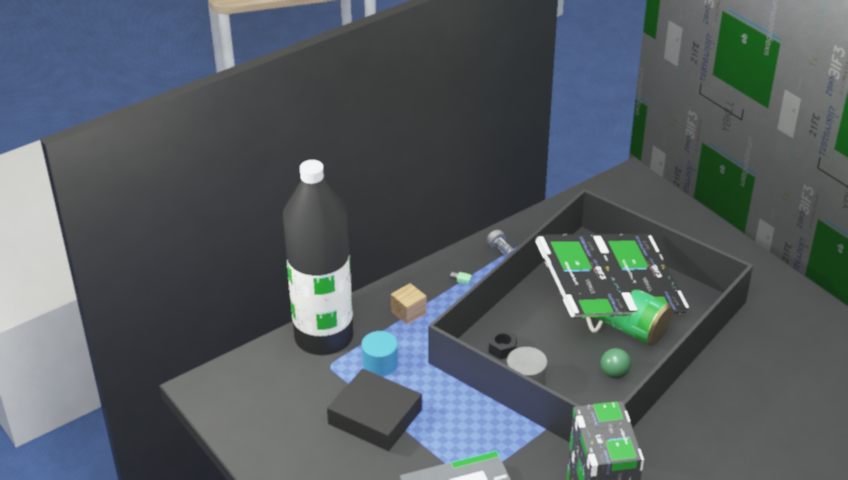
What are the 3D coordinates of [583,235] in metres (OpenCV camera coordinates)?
(0.236, -0.007, 2.028)

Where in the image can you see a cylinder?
(380,353)

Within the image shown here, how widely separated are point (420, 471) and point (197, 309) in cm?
62.7

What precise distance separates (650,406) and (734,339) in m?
0.198

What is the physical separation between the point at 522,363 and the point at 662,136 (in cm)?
56.1

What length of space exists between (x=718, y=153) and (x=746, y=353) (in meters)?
0.354

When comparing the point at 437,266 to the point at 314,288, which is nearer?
the point at 314,288

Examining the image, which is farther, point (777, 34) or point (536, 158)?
point (536, 158)

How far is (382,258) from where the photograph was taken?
8.153 feet

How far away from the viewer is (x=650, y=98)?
7.431 ft

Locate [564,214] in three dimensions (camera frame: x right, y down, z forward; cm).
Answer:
(22.0, -4.0, 214.2)

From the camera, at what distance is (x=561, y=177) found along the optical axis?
11.944 ft

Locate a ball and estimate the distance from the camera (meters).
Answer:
(615,363), 1.926 meters

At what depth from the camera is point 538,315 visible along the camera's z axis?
80.93 inches

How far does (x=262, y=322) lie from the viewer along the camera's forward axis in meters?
2.381

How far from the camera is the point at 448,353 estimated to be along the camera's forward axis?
6.361ft

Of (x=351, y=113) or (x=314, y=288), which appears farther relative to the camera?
(x=351, y=113)

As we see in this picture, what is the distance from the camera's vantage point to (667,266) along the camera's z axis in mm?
2138

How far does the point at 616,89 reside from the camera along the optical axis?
3959mm
